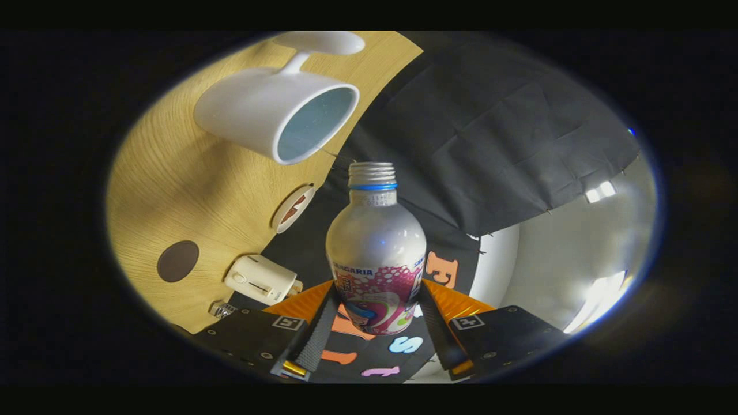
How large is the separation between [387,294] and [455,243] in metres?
1.151

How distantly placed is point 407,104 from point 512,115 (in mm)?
443

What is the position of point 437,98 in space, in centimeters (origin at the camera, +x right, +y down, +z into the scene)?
(24.3, -51.0, 56.1)

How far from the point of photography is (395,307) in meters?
0.113

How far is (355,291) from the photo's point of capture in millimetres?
109

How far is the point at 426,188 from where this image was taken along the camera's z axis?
3.035ft

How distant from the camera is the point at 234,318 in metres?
0.061

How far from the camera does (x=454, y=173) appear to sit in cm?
81.1

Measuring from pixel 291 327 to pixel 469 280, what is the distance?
1.319m

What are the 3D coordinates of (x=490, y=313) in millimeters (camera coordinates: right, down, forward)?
(60, 59, 71)

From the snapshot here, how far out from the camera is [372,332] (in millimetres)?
125

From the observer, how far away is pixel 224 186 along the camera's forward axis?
6.69 inches

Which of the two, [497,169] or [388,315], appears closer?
[388,315]

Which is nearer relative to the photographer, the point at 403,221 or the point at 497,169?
the point at 403,221

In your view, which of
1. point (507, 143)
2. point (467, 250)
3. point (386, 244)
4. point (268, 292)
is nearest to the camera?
point (386, 244)

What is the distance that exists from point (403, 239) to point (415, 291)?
0.052 meters

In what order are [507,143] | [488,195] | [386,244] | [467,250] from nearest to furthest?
[386,244]
[507,143]
[488,195]
[467,250]

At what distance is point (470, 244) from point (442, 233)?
0.893ft

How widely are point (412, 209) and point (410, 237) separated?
3.143 ft

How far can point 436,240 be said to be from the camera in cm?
108.2

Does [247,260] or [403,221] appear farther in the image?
[247,260]

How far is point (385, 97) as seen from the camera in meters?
0.613

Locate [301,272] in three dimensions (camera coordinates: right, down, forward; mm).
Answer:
(-316, 287, 740)
